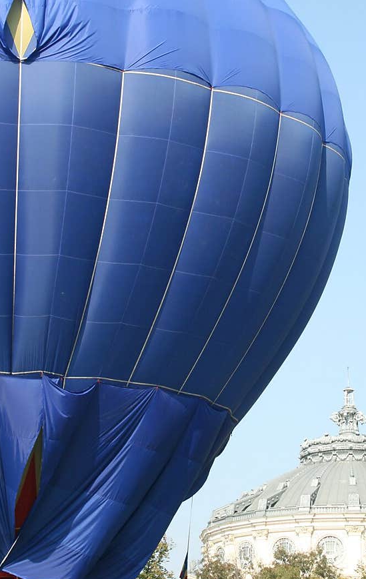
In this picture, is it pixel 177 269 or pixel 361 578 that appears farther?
pixel 361 578

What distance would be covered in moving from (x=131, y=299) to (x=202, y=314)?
1.22 m

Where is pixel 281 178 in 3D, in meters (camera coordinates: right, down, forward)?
(1.52, -1.72, 18.52)

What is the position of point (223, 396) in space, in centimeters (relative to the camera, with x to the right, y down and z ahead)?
(65, 171, 1910)

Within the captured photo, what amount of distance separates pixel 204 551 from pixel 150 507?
60.9 meters

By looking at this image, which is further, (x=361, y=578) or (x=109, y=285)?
(x=361, y=578)

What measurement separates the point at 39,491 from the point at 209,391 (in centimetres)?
306

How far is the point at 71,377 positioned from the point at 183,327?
183 cm

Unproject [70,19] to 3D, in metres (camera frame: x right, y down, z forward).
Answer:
(-1.60, -3.84, 17.10)

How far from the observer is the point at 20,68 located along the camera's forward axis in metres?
16.9

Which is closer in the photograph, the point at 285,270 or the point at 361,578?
the point at 285,270

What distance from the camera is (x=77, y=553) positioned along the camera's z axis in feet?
58.2

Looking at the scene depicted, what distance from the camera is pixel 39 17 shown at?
1705cm

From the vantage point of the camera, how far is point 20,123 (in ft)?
55.1

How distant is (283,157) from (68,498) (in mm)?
6129

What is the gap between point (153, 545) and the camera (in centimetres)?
1887

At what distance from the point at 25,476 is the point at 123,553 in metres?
2.19

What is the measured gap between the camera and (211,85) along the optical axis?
58.5 feet

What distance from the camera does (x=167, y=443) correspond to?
18.3m

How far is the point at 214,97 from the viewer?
17827 millimetres

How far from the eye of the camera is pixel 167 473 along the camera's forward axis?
18.7 metres
